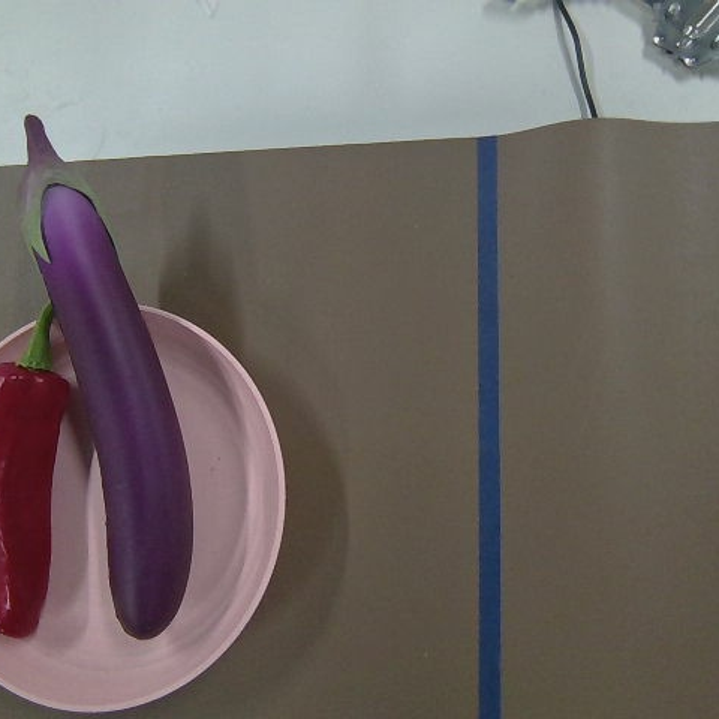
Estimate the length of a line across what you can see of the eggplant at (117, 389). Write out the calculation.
True size: about 22.2 cm
Endpoints: (62, 160), (172, 619)
Size in pixels = sqrt((172 - 62)^2 + (619 - 160)^2) = 472 px
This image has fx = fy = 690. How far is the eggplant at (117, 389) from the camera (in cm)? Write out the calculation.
Depth = focal length * true size / size in pixels = 690 * 22.2 / 472 = 32.5 cm
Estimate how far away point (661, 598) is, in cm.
31.6
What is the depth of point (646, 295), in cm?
33.8
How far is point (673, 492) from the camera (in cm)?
32.2
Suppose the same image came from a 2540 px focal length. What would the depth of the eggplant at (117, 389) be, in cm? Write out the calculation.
Depth = focal length * true size / size in pixels = 2540 * 22.2 / 472 = 119.5 cm
